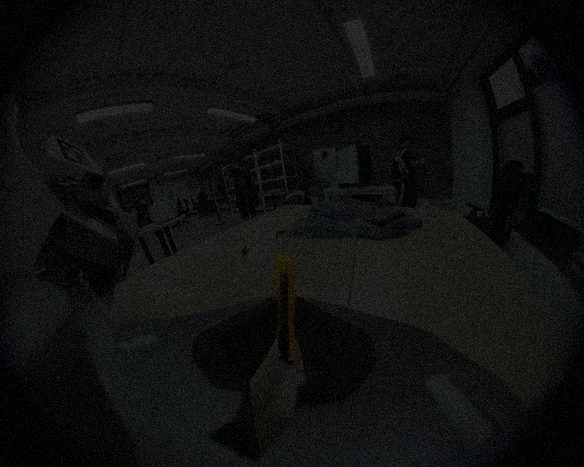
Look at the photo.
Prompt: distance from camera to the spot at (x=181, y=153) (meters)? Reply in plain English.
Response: Approximately 4.2m.

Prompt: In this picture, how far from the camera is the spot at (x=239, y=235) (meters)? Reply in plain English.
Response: That's 0.5m.

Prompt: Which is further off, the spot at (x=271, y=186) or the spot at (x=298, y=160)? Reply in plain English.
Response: The spot at (x=271, y=186).

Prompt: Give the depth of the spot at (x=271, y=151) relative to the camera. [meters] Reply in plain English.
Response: Roughly 3.8m from the viewpoint.

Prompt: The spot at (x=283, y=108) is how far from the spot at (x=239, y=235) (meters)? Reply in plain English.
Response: Best guess: 4.2m.

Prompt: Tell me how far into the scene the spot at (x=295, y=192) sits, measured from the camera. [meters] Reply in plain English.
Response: Depth: 2.9m.

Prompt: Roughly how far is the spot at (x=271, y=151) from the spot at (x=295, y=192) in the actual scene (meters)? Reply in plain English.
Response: It comes to 2.0m.

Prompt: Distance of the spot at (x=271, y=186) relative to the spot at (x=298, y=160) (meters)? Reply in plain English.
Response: It's about 1.3m.

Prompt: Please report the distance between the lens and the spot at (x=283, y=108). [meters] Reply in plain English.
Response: Close to 3.0m.

